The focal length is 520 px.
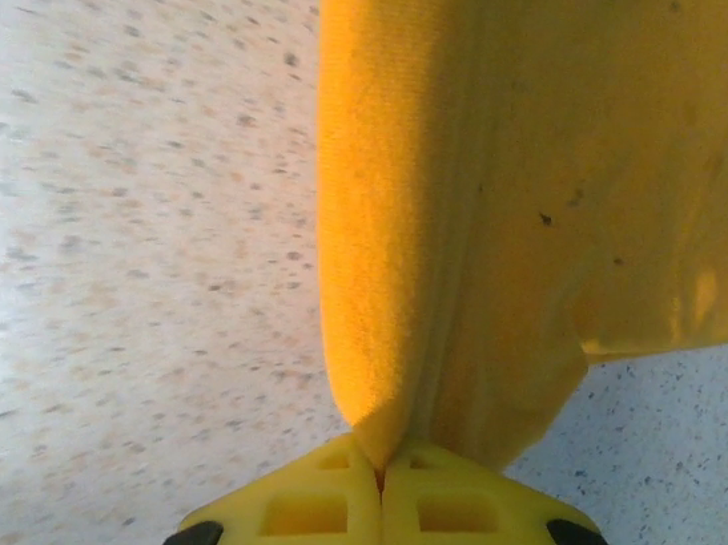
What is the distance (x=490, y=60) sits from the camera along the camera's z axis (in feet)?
0.516

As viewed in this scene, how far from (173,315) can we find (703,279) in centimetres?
19.9

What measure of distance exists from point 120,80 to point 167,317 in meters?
0.072

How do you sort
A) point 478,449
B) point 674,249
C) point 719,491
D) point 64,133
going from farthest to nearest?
point 719,491 → point 674,249 → point 478,449 → point 64,133

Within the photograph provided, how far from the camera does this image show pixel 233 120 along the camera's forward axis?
0.534 feet

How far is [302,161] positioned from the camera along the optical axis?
0.556 ft

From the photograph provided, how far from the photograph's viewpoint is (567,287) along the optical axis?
0.184 m

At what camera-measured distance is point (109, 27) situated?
0.493 feet

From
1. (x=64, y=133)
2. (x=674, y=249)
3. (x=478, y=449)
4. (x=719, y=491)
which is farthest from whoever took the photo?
(x=719, y=491)

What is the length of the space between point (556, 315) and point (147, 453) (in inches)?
5.78

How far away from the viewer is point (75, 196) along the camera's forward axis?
0.507ft

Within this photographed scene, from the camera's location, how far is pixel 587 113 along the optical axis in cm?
17.8

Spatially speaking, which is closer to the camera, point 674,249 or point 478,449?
point 478,449

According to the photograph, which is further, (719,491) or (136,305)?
(719,491)

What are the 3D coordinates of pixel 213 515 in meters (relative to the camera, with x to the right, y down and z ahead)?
(-0.019, 0.031, 0.066)

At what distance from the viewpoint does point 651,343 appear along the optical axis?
0.657 feet

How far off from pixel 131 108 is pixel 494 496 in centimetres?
14.5

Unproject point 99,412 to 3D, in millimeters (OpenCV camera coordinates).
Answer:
(-84, 44, 166)

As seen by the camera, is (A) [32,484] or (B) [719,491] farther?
(B) [719,491]

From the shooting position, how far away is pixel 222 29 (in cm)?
15.8

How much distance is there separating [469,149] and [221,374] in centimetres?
10.8

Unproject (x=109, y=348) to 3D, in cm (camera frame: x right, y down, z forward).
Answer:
(-7.9, 2.4, 16.4)

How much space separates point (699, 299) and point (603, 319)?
46 millimetres
